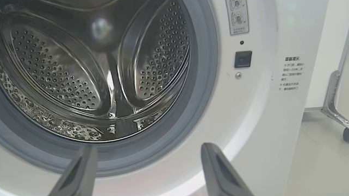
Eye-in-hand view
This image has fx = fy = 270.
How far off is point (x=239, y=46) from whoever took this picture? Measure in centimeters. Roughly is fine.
About 37 centimeters
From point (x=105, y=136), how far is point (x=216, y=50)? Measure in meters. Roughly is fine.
About 0.22 meters
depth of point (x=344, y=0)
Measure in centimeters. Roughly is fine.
About 105 centimeters
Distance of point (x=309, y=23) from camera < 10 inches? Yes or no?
No
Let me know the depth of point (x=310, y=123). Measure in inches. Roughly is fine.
About 53 inches
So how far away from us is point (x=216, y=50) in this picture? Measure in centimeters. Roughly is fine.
About 36 centimeters
